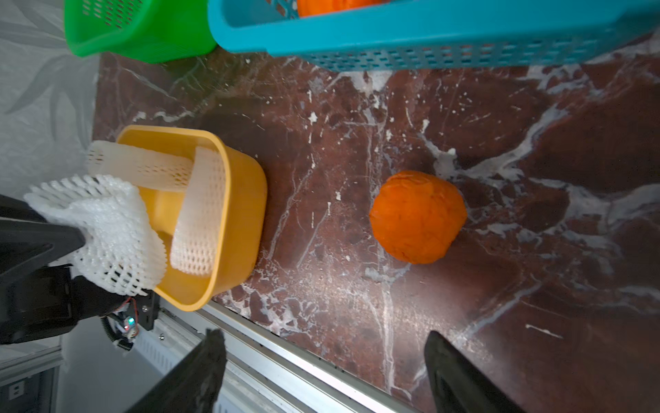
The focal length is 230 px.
Operator: Imagine wiping the image blank with a sideways stroke beginning at the left border. Does the green basket at column 147, row 30 vanish ahead of the centre point?
A) no
B) yes
Robot: B) yes
Operator: Seen from the wrist camera, if the gripper carried a box over to the bright orange at column 418, row 215, which way would the gripper move, left or right?
A) left
B) right
Robot: B) right
